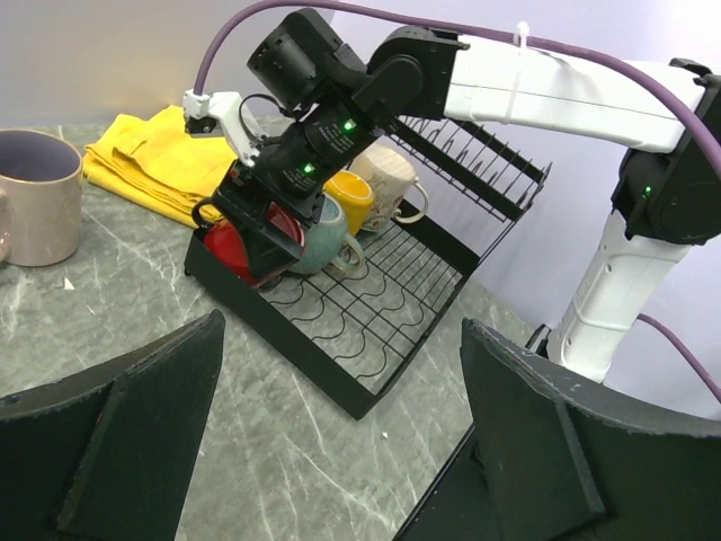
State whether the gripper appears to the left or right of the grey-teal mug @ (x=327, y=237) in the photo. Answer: right
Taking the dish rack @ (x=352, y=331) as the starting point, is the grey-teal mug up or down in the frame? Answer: up
